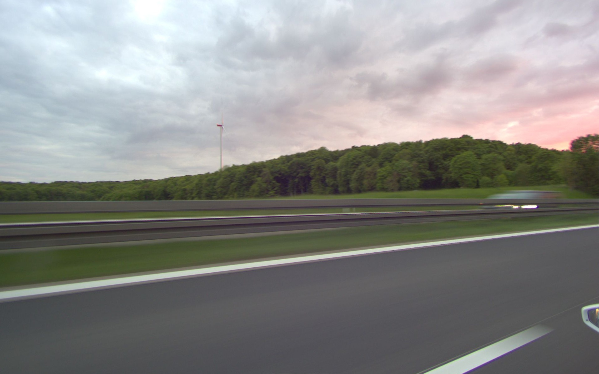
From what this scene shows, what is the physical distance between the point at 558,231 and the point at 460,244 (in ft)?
19.3

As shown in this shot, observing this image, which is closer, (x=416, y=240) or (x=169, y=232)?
(x=169, y=232)

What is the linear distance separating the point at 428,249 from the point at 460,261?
1.17 meters

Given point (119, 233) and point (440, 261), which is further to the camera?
point (440, 261)

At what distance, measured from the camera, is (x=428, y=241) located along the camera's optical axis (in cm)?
847

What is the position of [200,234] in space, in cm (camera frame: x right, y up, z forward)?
(-203, -87, 617)

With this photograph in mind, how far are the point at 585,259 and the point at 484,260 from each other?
2.37 m

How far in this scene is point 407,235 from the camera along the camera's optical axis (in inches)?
352

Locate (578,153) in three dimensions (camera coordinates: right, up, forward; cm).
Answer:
(5323, 663, 5902)

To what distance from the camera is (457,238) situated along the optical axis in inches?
361

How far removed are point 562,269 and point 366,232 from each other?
14.3 feet

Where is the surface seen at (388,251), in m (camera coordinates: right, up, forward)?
(2.02, -1.40, 7.18)

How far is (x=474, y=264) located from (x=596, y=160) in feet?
237

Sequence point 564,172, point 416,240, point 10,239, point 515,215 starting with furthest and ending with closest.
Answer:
1. point 564,172
2. point 515,215
3. point 416,240
4. point 10,239

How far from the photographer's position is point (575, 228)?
12161 millimetres

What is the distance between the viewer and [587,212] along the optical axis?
17799mm

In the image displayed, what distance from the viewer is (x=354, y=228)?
9.01 m

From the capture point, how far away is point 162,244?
24.2ft

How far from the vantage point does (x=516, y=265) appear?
240 inches

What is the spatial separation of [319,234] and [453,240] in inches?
153

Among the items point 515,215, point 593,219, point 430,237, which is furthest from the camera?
point 593,219

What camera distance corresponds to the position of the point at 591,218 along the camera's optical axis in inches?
630

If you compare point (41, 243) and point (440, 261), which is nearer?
point (41, 243)
